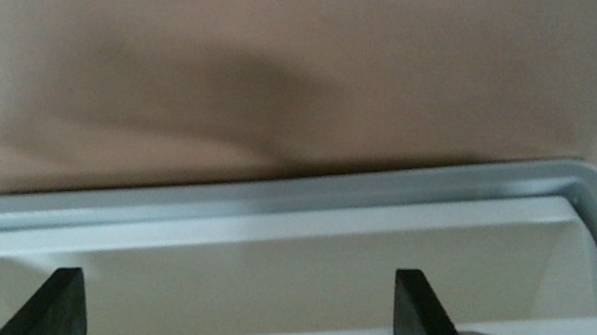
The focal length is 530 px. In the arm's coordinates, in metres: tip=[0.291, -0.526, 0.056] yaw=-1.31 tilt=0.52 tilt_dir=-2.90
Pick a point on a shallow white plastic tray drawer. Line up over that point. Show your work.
Shallow white plastic tray drawer: pixel (269, 277)
Spot straight below the gripper: (239, 298)
Gap right in the picture ≈ 0.008 m
Gap up in the picture ≈ -0.043 m (measured in the arm's xy plane; from this camera angle, the point appears above the landing spot)
Picture right, in the arm's axes = (cos(yaw), sin(yaw)) = (cos(-1.31), sin(-1.31)) = (0.258, -0.966)
Picture up, in the arm's axes = (-sin(yaw), cos(yaw)) = (0.966, 0.258)
Move = gap right × picture right + gap up × picture up = 0.008 × (0.258, -0.966) + (-0.043) × (0.966, 0.258) = (-0.039, -0.019) m
Goal = tip + move = (0.291, -0.526) + (-0.039, -0.019) = (0.252, -0.545) m
Length of the move = √((-0.039)² + (-0.019)²) = 0.043 m
Already lined up (within 0.02 m)? 0.043 ≥ 0.02, so no
